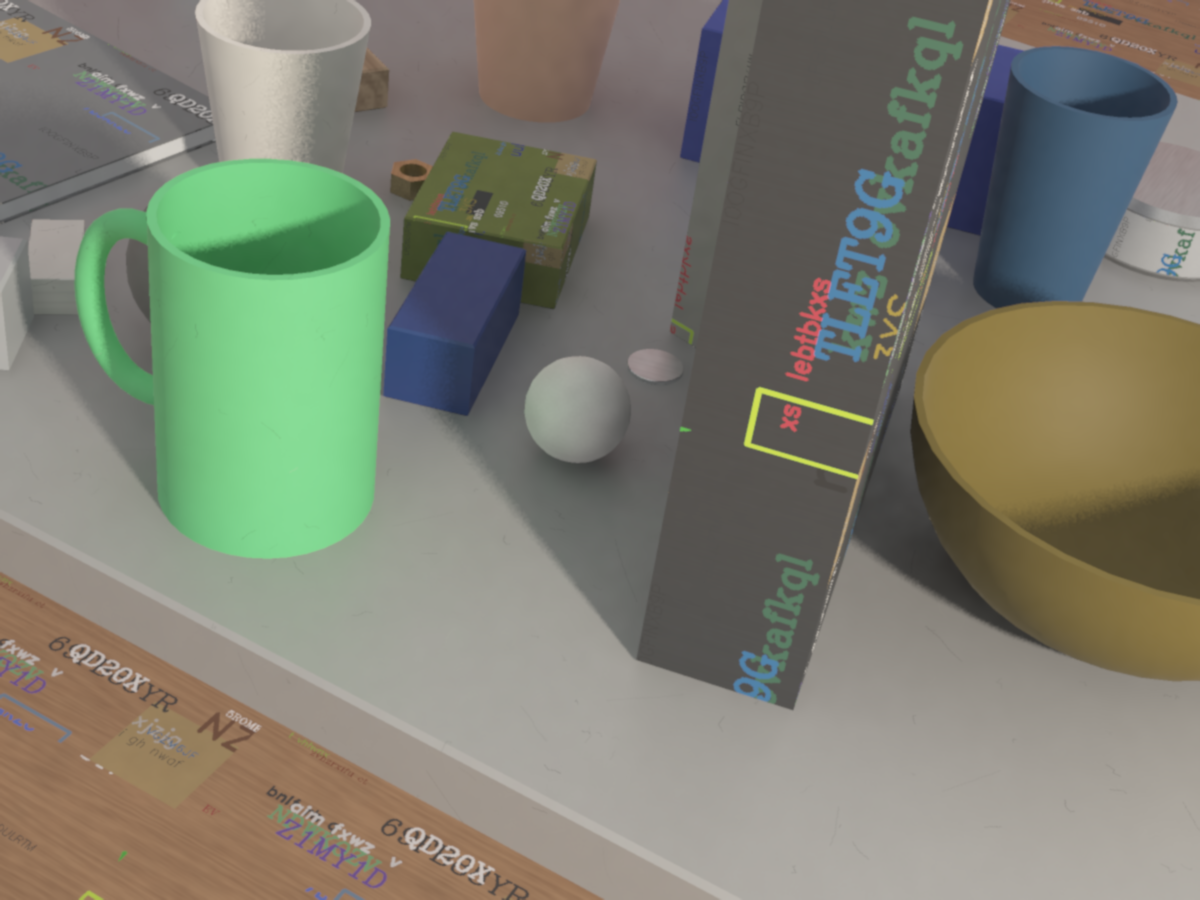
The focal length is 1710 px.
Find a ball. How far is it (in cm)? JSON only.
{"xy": [577, 409], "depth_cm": 61.9}
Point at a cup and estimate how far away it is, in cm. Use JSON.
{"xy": [1065, 170], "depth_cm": 71.9}
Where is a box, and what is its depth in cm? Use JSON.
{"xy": [504, 208], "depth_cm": 73.0}
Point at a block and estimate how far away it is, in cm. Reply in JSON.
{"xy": [454, 324], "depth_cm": 65.0}
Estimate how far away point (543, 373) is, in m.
0.631
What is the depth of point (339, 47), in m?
0.712
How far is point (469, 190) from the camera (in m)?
0.738
